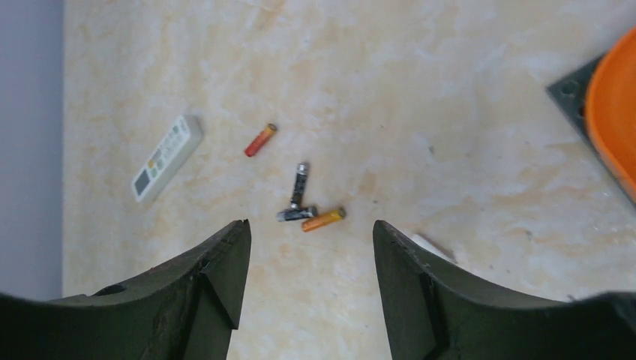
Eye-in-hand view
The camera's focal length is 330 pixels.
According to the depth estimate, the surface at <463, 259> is 22.8 cm from the camera.
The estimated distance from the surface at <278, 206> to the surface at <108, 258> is 39.0 cm.
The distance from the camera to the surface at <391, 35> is 25.8 cm.
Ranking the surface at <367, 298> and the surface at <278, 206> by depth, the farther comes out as the surface at <278, 206>.
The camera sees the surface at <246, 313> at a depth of 35.1 cm.
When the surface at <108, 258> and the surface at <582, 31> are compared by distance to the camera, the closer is the surface at <582, 31>.
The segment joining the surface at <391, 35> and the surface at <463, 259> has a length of 18.0 cm.
